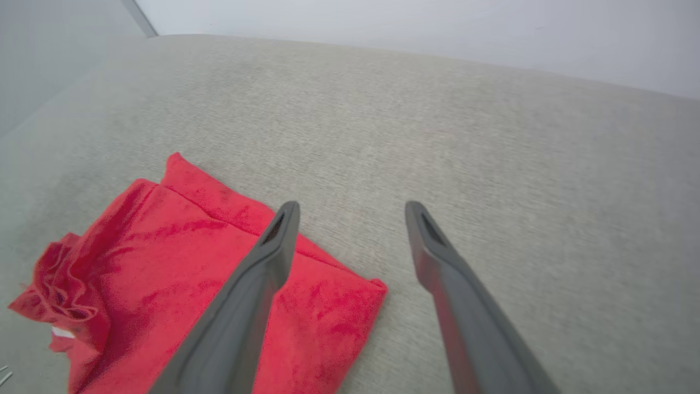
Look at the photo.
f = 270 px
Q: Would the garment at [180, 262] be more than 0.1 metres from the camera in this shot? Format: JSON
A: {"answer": true}
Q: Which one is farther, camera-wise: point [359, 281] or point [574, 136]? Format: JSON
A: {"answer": "point [574, 136]"}
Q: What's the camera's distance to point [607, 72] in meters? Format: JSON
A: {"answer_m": 0.405}
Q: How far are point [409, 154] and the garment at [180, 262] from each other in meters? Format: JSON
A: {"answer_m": 0.197}
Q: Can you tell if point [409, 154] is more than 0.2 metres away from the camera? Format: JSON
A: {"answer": true}
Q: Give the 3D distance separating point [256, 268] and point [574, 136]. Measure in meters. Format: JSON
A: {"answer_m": 0.285}
